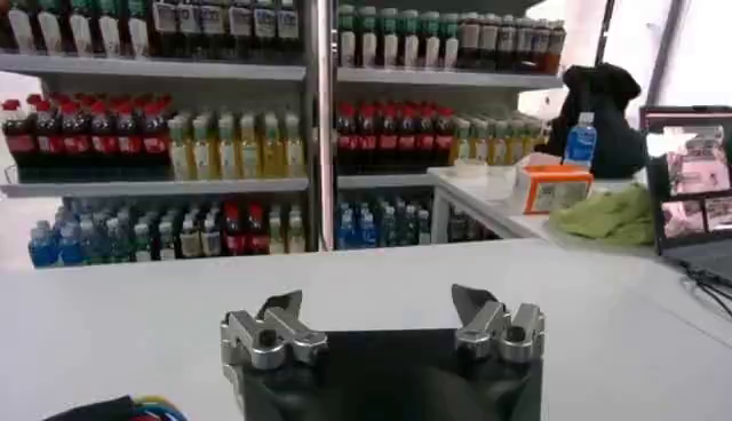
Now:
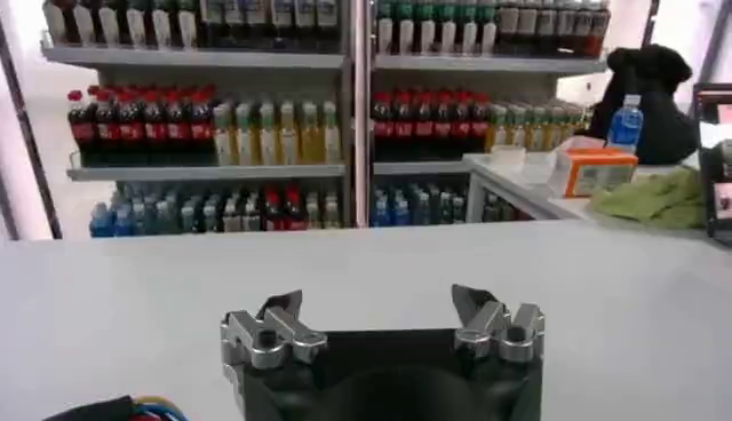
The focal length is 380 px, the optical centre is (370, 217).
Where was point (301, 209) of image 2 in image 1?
[263, 225]
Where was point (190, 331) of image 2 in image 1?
[118, 382]
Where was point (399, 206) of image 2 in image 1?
[365, 219]
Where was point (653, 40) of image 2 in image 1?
[605, 59]
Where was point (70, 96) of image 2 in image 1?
[5, 106]
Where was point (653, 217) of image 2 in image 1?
[607, 236]
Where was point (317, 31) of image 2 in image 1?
[278, 42]
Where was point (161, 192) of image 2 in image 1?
[112, 208]
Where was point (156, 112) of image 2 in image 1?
[104, 124]
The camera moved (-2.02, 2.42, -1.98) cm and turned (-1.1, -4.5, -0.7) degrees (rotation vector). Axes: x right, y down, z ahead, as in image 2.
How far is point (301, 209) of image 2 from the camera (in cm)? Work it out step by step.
Match in image 1: (263, 225)
Lens distortion: small
With the camera's turn undone = (263, 225) rotated by (1.1, 4.5, 0.7) degrees = (295, 217)
Disparity in y = 217 - 209 = 8 px, too small to triangulate
Depth ≈ 137.8 cm
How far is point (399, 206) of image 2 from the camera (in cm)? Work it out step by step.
Match in image 1: (365, 219)
Lens distortion: small
With the camera's turn undone = (365, 219) rotated by (1.1, 4.5, 0.7) degrees = (395, 212)
Disparity in y = 212 - 206 = 6 px, too small to triangulate
Depth ≈ 141.7 cm
